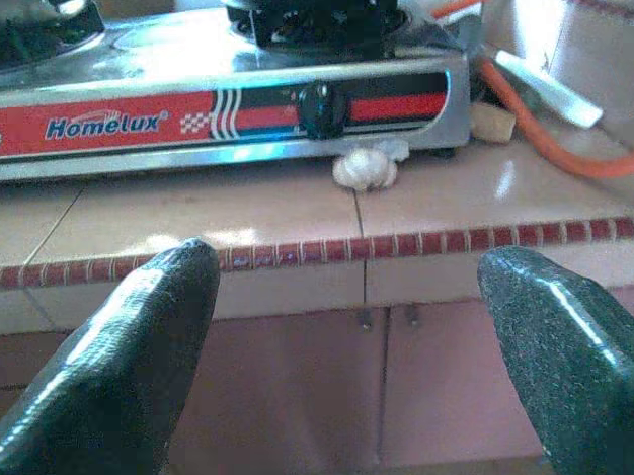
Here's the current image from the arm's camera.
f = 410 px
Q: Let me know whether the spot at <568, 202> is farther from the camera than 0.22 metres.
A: Yes.
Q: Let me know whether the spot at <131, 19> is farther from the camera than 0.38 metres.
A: Yes.
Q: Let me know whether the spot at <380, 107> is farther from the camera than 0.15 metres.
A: Yes.
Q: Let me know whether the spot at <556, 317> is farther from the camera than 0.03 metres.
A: Yes.
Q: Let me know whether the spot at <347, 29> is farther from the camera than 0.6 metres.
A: No.
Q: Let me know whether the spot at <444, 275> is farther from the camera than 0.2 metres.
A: Yes.
